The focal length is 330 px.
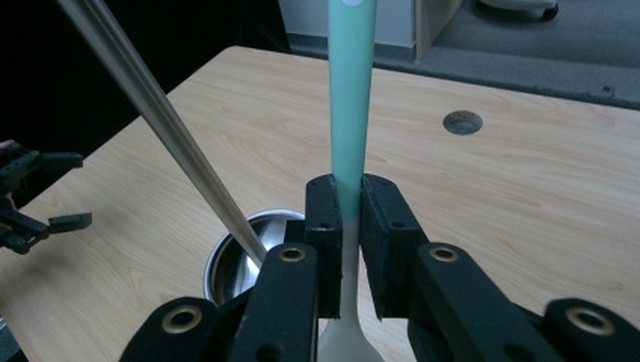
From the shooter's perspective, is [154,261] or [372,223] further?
[154,261]

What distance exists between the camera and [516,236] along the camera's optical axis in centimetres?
32.6

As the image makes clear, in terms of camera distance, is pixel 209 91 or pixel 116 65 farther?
pixel 209 91

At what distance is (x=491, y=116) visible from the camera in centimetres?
43.5

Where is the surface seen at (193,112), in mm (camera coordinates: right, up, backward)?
(-229, 125, -599)

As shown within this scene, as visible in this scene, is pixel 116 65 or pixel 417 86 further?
pixel 417 86

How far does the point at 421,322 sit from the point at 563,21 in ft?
6.481

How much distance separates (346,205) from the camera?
0.343ft

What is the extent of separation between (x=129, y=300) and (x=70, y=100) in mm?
1018

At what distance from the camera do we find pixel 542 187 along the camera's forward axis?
354 mm

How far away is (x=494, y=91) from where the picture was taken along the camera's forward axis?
1.527 ft

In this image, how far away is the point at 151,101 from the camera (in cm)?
19.3

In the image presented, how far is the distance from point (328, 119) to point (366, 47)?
1.422ft

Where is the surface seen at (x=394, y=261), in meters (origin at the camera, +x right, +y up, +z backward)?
(0.018, -0.019, -0.077)

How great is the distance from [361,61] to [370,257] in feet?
0.168

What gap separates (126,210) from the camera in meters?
0.476

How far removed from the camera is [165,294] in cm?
37.2

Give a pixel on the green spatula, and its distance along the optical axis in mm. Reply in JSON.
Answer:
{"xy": [350, 98], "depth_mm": 83}
